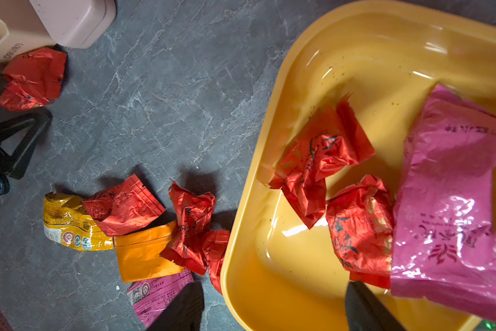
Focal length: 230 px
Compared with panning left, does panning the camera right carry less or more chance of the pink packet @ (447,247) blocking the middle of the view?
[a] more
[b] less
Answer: [a]
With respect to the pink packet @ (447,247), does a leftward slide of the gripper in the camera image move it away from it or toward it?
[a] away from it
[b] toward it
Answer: [a]
